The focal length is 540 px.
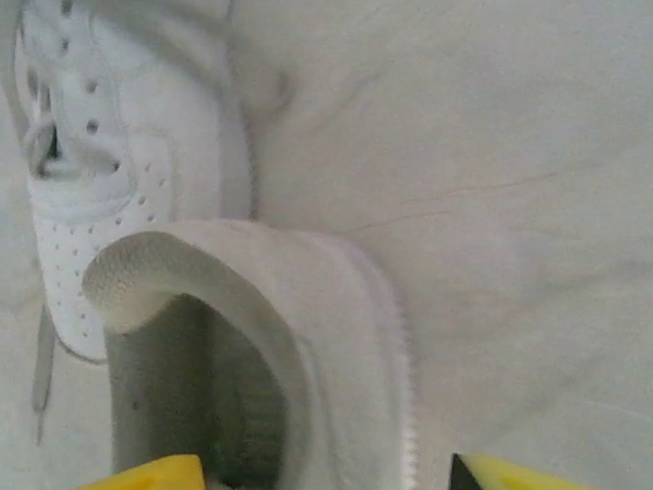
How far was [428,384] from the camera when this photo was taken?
0.685 ft

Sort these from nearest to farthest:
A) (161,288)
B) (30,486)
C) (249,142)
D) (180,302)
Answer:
(161,288) → (180,302) → (249,142) → (30,486)

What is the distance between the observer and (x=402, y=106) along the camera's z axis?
0.223 meters

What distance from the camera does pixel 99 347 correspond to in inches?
8.05

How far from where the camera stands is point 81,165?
0.622 ft

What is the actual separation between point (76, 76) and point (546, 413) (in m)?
0.202

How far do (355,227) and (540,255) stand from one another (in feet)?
0.238

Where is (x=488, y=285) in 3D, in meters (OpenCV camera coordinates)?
(0.061, 0.015, 0.204)

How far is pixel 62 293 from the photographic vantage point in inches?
8.21

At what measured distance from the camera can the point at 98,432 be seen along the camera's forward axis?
10.38 inches

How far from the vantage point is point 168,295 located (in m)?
0.142

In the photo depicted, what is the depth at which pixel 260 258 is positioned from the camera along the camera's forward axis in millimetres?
136

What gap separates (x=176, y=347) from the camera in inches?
6.35

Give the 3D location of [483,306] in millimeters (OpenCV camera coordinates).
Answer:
(59, 23, 204)

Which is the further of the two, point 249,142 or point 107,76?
point 249,142

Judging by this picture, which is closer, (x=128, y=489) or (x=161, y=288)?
(x=128, y=489)

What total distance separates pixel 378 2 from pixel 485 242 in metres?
0.110

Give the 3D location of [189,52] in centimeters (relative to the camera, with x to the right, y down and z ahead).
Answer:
(-5.1, -7.1, 20.3)

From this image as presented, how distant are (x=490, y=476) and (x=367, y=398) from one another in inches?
3.20

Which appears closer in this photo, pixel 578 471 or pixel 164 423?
pixel 164 423

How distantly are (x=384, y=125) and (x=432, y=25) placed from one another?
1.71 inches

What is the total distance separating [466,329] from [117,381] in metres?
0.126

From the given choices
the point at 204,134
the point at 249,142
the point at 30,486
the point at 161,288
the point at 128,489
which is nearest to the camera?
the point at 128,489
